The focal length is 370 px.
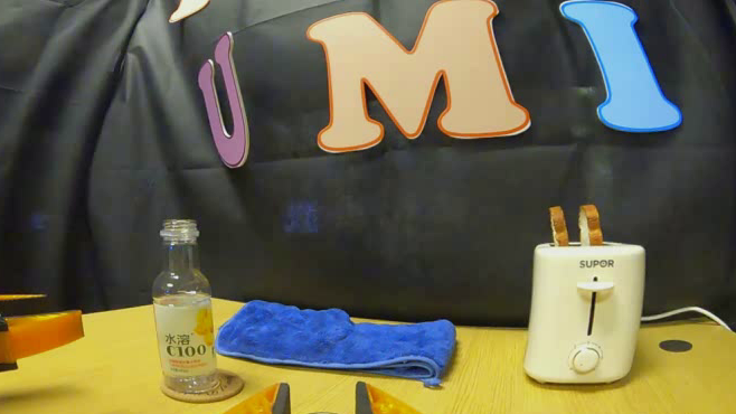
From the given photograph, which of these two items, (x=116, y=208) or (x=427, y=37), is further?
(x=116, y=208)

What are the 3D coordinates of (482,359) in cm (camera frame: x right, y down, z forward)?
(16.6, 23.6, 44.1)

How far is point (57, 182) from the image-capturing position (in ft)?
2.58

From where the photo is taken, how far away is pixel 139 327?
53.9 centimetres

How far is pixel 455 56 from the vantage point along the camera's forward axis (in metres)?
0.59

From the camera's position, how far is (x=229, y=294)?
0.78m

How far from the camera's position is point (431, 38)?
0.60 m

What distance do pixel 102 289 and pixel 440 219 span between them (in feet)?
3.49

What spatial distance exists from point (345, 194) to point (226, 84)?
1.257 ft

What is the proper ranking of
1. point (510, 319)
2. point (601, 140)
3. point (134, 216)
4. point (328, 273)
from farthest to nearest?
point (134, 216) → point (328, 273) → point (510, 319) → point (601, 140)

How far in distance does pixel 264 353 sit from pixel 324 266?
28.9 centimetres

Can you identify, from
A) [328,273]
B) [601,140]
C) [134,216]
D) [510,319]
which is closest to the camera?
[601,140]

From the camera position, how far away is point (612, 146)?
19.19 inches

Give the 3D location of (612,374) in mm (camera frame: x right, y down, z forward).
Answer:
(271, 193, 281)

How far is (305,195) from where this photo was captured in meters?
0.70

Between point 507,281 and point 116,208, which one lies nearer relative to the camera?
point 507,281

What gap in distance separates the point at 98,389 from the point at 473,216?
61.5cm

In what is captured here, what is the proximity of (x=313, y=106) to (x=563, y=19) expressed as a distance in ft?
1.75

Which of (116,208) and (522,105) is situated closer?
(522,105)

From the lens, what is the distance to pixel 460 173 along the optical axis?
59.6 centimetres

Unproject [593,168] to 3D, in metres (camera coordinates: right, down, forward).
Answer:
(0.372, -0.078, 0.505)

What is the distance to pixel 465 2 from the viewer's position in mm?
577

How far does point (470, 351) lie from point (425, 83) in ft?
1.68
